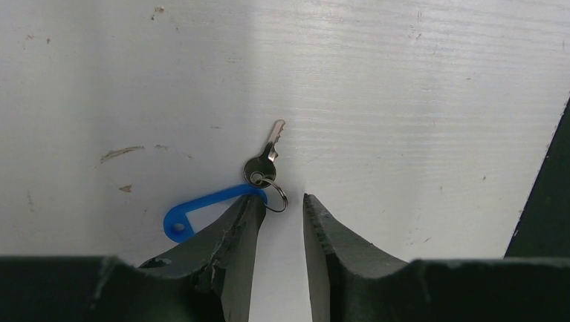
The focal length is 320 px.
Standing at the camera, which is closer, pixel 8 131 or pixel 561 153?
pixel 8 131

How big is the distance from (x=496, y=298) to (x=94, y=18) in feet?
0.440

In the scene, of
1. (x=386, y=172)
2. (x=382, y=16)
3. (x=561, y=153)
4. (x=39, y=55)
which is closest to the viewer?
(x=39, y=55)

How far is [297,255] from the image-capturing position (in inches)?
6.92

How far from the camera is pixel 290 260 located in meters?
0.176

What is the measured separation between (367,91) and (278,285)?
115 mm

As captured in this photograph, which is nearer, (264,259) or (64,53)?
(64,53)

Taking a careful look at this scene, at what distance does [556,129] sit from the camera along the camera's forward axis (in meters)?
0.188

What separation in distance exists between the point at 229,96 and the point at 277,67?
0.91 inches

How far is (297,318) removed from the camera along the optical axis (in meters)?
0.196

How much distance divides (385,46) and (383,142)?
0.149 feet

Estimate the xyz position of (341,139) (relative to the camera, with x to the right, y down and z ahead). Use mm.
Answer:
(27, -10, 154)

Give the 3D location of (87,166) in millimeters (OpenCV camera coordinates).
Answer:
(-81, 2, 130)

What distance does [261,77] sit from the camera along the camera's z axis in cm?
13.3

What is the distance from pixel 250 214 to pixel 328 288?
0.060 metres

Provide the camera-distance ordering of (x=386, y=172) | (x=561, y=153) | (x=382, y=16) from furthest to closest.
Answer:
1. (x=561, y=153)
2. (x=386, y=172)
3. (x=382, y=16)

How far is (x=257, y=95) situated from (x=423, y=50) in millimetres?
78

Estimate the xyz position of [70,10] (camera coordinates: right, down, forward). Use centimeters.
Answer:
(-7.3, -5.2, 10.9)

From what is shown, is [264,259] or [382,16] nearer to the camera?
[382,16]

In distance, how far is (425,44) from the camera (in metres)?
0.146

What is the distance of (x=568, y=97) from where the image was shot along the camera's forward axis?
0.593 feet

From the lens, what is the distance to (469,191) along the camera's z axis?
0.189 metres

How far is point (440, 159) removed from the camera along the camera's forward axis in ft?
0.572
